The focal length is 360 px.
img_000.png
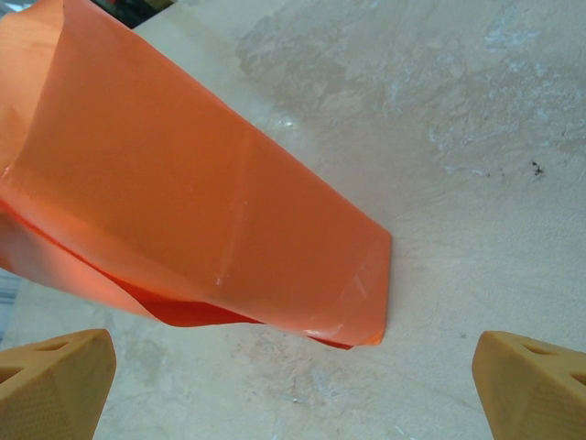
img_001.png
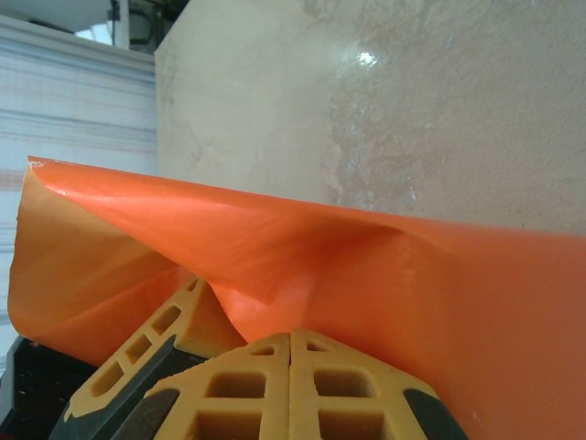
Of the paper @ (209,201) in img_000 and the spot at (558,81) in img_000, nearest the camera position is the paper @ (209,201) in img_000.
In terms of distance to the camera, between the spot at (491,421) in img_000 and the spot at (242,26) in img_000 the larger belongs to the spot at (242,26) in img_000.
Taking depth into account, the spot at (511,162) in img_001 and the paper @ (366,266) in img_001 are sixteen centimetres apart.
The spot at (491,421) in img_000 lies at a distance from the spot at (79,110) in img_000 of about thirteen centimetres.
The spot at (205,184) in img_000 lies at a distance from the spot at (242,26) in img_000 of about thirty-nine centimetres.
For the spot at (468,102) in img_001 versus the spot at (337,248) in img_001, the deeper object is the spot at (468,102) in img_001.
